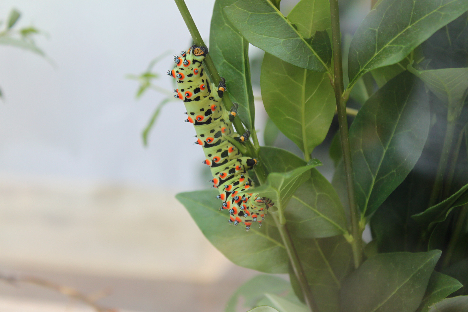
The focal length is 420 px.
Looking at this photo, what's the depth of the small thin leaf seen at column 153, row 120? Use a full sentence.
=> From the viewpoint of this photo, the small thin leaf seen at column 153, row 120 is 15.6 centimetres away.
Report the depth value at point column 298, row 222. Tell me briefly.
=> Point column 298, row 222 sits 10.1 centimetres from the camera.
Tell me the distance from the viewpoint to point column 458, row 96. Use a full sentence.
=> The distance between the camera and point column 458, row 96 comes out to 8.7 centimetres.
